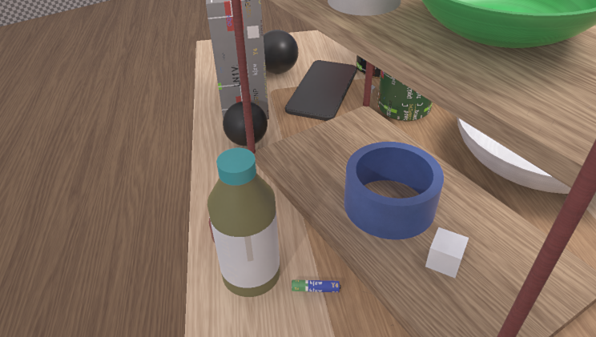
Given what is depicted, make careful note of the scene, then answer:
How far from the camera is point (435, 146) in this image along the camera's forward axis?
59.7 cm

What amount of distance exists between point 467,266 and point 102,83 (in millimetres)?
2214

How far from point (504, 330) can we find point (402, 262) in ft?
0.522

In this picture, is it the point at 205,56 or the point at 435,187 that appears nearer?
the point at 435,187

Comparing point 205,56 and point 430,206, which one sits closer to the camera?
point 430,206

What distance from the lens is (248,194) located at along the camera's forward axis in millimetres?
368

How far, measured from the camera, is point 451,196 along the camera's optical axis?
51.1cm

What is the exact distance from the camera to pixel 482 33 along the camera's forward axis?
267 mm

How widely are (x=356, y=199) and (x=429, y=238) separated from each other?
0.083m

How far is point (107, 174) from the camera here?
5.843 feet

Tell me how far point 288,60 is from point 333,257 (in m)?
0.346

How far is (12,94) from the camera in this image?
2.223 metres

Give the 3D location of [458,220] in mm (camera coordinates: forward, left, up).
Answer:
(485, -164, -53)

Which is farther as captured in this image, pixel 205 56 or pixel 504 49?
pixel 205 56

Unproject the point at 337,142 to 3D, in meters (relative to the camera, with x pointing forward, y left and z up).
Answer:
(0.584, -0.049, 0.032)

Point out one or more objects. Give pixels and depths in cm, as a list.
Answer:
- phone [321, 90]: 68.3 cm
- ball [238, 123]: 56.6 cm
- box [227, 46]: 56.6 cm
- block [446, 252]: 42.1 cm

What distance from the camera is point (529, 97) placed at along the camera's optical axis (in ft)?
0.823

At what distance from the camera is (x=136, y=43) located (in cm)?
259.6
